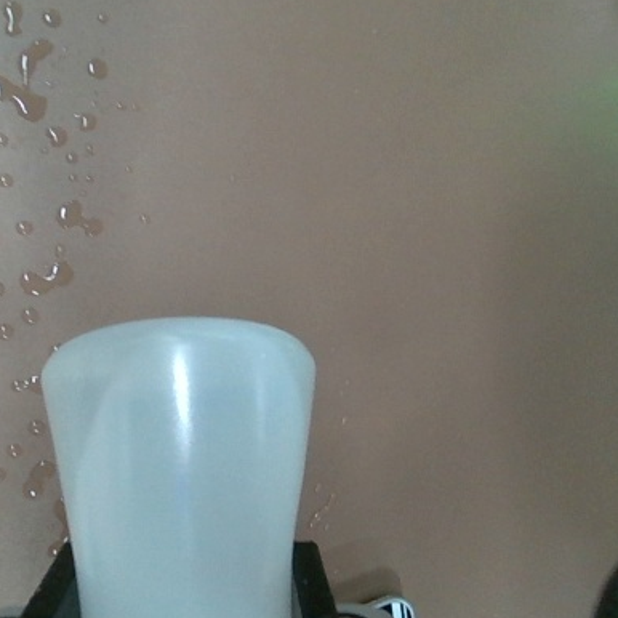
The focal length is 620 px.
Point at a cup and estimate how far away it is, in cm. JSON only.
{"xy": [180, 413], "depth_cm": 13.6}
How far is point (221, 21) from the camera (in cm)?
36.6
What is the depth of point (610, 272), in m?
0.500
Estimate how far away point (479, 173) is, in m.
0.444
